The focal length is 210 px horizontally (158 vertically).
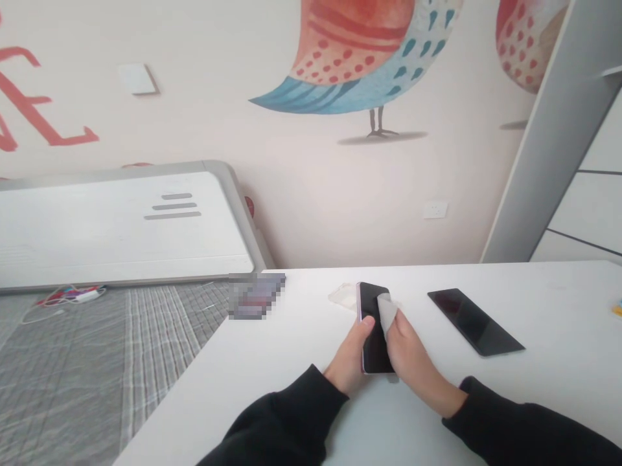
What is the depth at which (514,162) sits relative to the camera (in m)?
0.661

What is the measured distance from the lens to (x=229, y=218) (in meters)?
0.771

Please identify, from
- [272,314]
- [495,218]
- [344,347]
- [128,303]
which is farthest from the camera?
[128,303]

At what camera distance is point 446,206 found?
2.663 ft

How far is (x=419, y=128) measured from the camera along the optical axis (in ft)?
2.211

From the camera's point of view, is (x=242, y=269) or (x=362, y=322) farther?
(x=242, y=269)

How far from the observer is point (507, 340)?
0.287 meters

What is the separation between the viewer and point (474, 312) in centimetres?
34.7

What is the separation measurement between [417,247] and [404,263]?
125 mm

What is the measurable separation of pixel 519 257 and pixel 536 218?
0.214 meters

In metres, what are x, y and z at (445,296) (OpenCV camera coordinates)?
(0.282, 0.177, 0.396)

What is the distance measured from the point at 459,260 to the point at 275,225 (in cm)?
91.7

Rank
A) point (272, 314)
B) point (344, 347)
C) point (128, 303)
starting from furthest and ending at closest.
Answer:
point (128, 303) > point (272, 314) > point (344, 347)

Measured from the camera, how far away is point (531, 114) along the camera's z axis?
0.585m

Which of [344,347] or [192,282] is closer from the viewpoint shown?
[344,347]

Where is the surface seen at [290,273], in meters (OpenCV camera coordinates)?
(-0.058, 0.159, 0.614)

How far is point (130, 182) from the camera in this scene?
2.721ft

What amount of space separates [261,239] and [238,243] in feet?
0.333

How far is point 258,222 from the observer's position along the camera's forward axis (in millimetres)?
954

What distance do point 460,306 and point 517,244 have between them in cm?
63.0

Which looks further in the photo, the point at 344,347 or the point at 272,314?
the point at 272,314

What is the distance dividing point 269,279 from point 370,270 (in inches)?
10.93

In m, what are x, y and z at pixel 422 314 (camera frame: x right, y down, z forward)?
(0.216, 0.209, 0.370)
